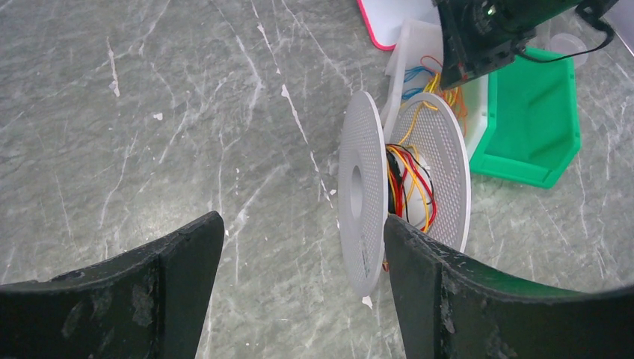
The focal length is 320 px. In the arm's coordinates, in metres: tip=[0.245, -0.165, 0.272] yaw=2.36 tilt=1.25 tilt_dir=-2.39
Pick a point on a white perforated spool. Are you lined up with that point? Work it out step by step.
White perforated spool: pixel (362, 151)
Where the gripper would land if lowered vertically: (288, 270)
Offset right in the image ~ 0.057 m
Offset up in the image ~ 0.089 m
Image right, in the arm's axes = (cos(yaw), sin(yaw)) = (cos(2.36), sin(2.36)) = (-0.710, 0.704)
Image up, in the arm's axes = (-sin(yaw), cos(yaw)) = (-0.704, -0.710)
Move = offset right * image right + offset up * image up = 0.057 * (-0.710, 0.704) + 0.089 * (-0.704, -0.710) = (-0.103, -0.023) m
Target = tip + move = (0.245, -0.165) + (-0.103, -0.023) = (0.142, -0.188) m
Distance to move = sqrt((-0.103)**2 + (-0.023)**2) = 0.106 m
Lined up (within 0.02 m)? 0.106 >= 0.02, so no
